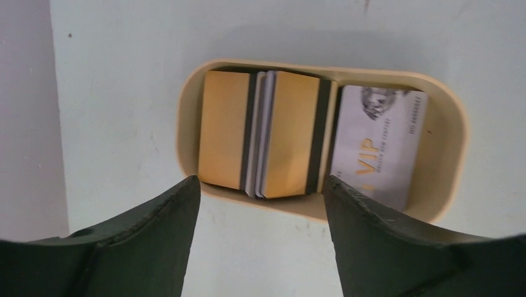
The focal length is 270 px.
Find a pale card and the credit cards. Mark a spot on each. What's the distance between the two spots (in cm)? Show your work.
Pale card: pixel (378, 145), depth ≈ 18.7 cm
Credit cards: pixel (263, 130), depth ≈ 18.3 cm
Offset in the image plane ≈ 8.1 cm
Depth offset = 18.7 - 18.3 = 0.4 cm
Distance = sqrt(offset in the image plane^2 + depth offset^2) = sqrt(8.1^2 + 0.4^2) = 8.1 cm
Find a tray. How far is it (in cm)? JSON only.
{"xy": [187, 123], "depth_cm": 20.6}
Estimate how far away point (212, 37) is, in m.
0.23
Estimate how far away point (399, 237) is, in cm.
6.7
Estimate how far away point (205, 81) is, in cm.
19.7
